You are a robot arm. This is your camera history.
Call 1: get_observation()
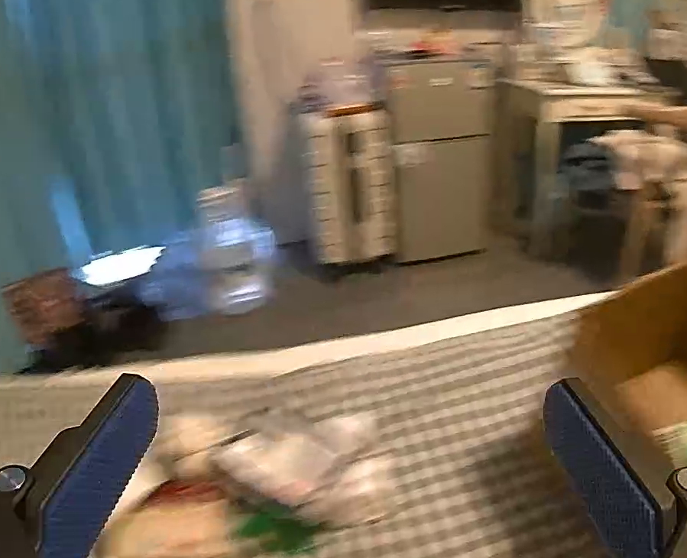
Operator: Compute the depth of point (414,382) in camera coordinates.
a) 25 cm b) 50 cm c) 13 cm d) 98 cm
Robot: b
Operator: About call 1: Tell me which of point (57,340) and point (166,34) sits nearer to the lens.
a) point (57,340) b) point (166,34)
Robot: a
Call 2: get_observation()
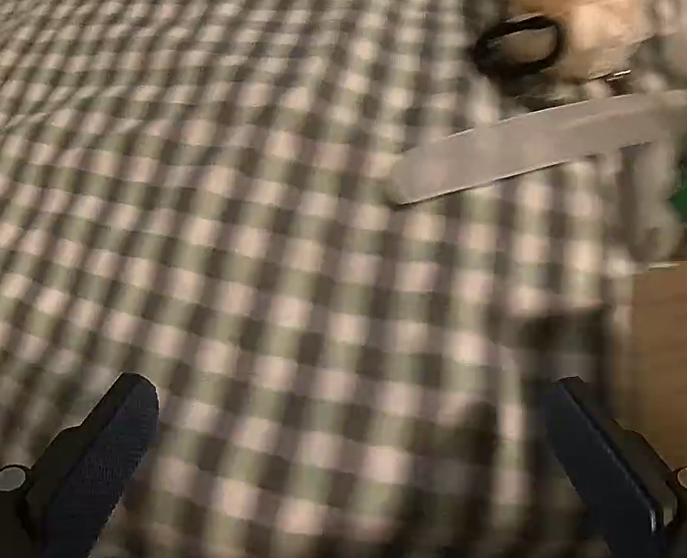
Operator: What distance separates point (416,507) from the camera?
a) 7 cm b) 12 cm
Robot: b
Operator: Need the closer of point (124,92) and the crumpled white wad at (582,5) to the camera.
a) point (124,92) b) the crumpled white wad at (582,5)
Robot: b
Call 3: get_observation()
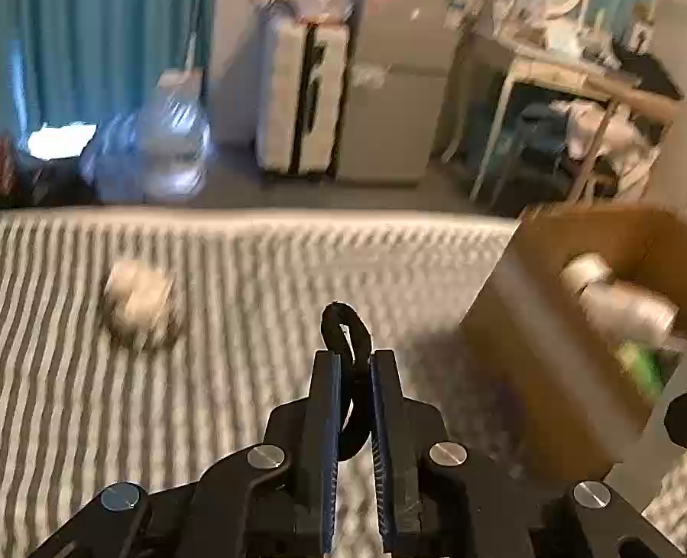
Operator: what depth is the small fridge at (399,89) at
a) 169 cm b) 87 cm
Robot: a
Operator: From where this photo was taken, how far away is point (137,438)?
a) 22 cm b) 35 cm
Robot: b
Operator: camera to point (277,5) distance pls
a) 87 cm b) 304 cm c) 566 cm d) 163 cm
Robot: d
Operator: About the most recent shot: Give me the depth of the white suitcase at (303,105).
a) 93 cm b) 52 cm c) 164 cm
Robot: c
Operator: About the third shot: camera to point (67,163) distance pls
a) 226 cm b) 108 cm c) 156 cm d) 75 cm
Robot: c
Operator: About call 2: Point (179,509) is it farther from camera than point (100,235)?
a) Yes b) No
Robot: b
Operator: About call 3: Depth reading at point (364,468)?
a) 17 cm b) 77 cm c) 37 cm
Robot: c
